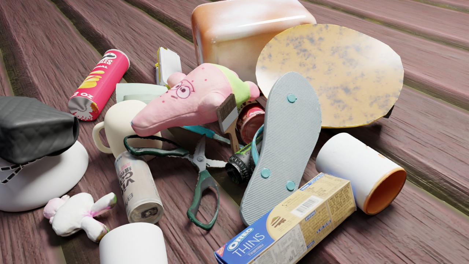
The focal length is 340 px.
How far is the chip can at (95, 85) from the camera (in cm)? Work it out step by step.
Edge pixels: (125, 54), (76, 117)
Physical size parallel to the image plane ≈ 19.2 cm
Size in pixels = sqrt((125 - 76)^2 + (117 - 54)^2) = 80 px
Depth = focal length * physical size / size in pixels = 340 * 19.2 / 80 = 81.6 cm
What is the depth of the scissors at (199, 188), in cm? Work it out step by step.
Edge pixels: (126, 136), (210, 229)
Physical size parallel to the image plane ≈ 20.7 cm
Size in pixels = sqrt((210 - 126)^2 + (229 - 136)^2) = 125 px
Depth = focal length * physical size / size in pixels = 340 * 20.7 / 125 = 56.3 cm
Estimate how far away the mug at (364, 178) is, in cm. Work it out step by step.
Edge pixels: (325, 142), (394, 199)
Physical size parallel to the image plane ≈ 13.6 cm
Size in pixels = sqrt((394 - 325)^2 + (199 - 142)^2) = 89 px
Depth = focal length * physical size / size in pixels = 340 * 13.6 / 89 = 52.0 cm
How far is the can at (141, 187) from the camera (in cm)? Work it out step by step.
Edge pixels: (127, 151), (144, 222)
Physical size parallel to the image plane ≈ 11.9 cm
Size in pixels = sqrt((144 - 127)^2 + (222 - 151)^2) = 73 px
Depth = focal length * physical size / size in pixels = 340 * 11.9 / 73 = 55.4 cm
